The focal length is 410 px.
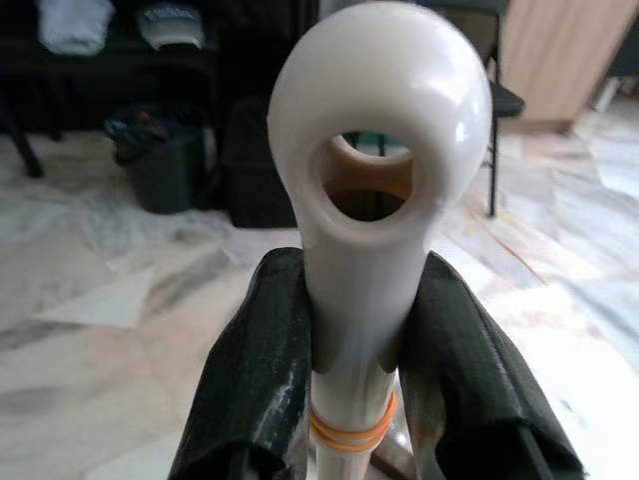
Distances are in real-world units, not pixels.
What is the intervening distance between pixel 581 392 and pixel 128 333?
3.485 ft

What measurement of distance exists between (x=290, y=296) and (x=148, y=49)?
4.171 ft

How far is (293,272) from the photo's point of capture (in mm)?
78

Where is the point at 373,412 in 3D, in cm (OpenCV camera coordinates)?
(1.2, 4.3, 10.0)

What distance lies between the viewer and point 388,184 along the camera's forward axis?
0.066 m

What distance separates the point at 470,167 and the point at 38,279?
1230 mm

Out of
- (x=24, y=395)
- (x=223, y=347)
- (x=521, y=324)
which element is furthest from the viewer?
(x=521, y=324)

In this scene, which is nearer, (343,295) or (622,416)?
(343,295)

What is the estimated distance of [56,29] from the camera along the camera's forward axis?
1050mm

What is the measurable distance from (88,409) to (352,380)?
95.0 centimetres

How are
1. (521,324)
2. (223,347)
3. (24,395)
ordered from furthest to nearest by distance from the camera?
(521,324) → (24,395) → (223,347)

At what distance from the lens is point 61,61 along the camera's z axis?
3.569 ft

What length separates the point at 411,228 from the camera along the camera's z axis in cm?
6.0

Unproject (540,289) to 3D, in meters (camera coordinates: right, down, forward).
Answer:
(0.617, 0.147, 1.146)

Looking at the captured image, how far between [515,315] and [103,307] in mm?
1055

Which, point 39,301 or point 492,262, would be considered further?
point 492,262

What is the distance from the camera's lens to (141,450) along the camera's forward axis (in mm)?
798

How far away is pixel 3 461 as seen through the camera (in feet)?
2.583

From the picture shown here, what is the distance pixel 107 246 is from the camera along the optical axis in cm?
113.0

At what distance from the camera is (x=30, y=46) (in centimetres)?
105.6

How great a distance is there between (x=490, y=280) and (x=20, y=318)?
1.213 metres

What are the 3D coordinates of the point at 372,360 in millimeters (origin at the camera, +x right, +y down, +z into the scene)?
(10, 25, 81)

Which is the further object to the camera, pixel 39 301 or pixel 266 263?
pixel 39 301
